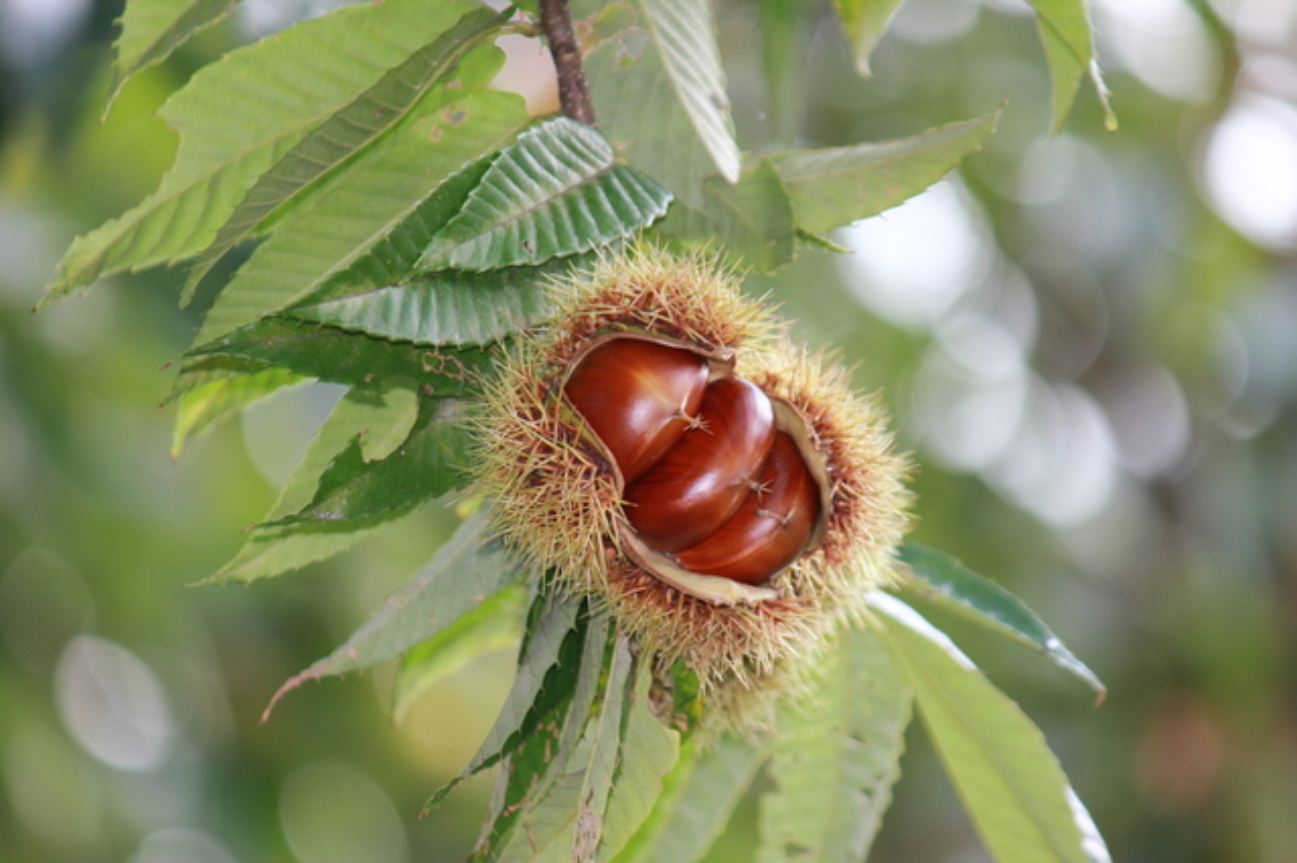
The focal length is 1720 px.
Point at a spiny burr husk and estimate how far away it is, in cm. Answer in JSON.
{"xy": [590, 485], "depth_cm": 30.2}
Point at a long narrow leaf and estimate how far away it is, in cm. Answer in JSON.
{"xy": [365, 203], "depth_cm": 30.6}
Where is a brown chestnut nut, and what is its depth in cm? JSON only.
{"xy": [704, 468], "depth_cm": 31.0}
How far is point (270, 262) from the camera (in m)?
0.299
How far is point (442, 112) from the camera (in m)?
0.315
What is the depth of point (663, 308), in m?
0.310
